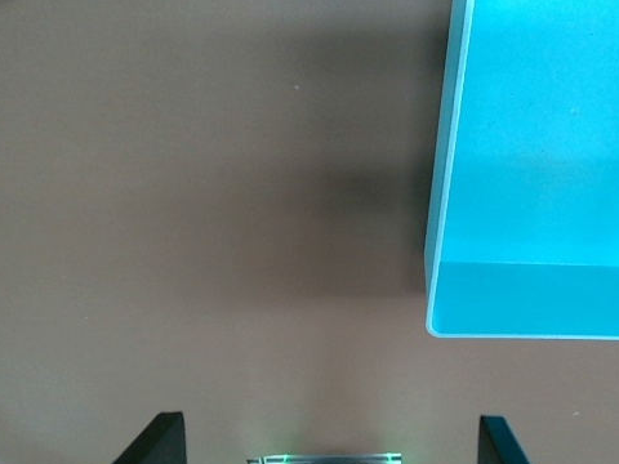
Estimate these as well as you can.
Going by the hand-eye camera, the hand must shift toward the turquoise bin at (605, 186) up.
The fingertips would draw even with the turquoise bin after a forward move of 29.0 cm.
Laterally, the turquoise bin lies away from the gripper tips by 22.5 cm right.
